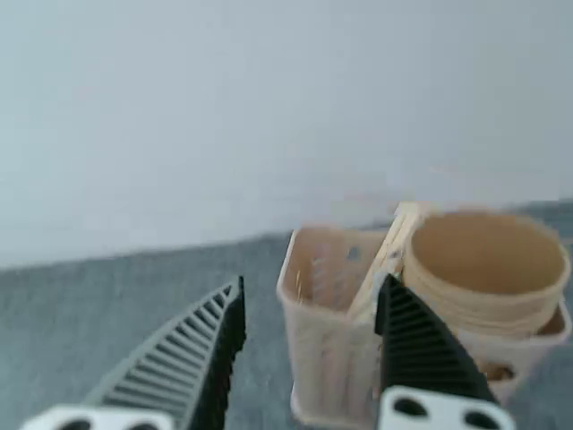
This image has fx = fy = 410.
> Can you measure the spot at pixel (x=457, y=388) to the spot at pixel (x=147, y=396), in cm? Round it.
6
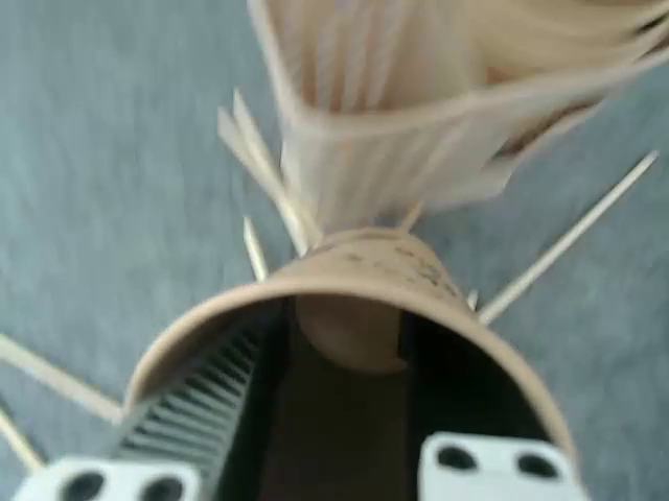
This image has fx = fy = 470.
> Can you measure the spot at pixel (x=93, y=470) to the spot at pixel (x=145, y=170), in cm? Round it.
21
